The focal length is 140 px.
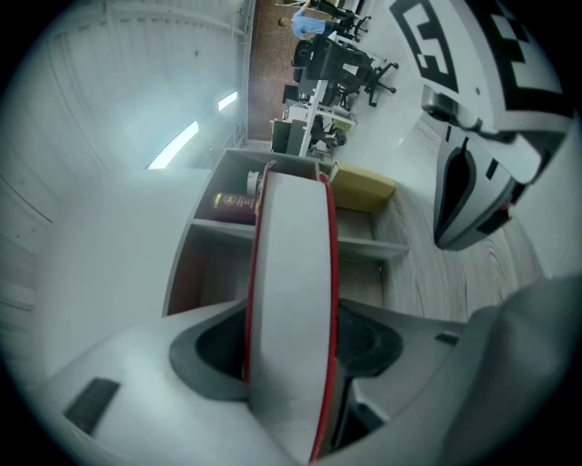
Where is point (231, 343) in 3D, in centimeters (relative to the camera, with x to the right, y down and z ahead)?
(-3.0, 5.8, 5.6)

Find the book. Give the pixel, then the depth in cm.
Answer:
(292, 265), 8.1 cm

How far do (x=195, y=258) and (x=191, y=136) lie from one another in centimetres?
221.2

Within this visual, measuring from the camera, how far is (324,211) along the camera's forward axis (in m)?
0.096

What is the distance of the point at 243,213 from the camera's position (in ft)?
0.800

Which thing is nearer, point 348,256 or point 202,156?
point 348,256

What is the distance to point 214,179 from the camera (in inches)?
11.88

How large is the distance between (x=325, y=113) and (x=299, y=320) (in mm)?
2441

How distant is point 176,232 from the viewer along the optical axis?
35.8cm

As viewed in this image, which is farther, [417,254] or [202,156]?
[202,156]

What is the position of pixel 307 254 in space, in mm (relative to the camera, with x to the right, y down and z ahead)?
(11, 14, 85)

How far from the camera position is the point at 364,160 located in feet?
5.479

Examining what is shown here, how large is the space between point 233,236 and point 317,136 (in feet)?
8.834

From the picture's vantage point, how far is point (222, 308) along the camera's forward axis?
64 millimetres

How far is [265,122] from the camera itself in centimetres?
375.6

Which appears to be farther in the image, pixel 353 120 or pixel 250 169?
pixel 353 120

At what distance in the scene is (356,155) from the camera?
6.027ft

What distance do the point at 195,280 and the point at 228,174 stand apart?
30.6 cm
